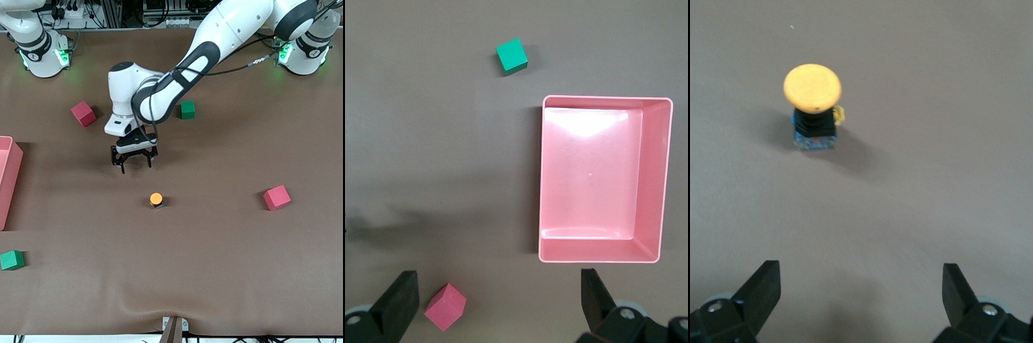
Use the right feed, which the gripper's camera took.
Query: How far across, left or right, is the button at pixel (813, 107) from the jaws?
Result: 1.3 in to the left or so.
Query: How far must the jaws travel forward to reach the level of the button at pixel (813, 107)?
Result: Looks like 1.0 in.
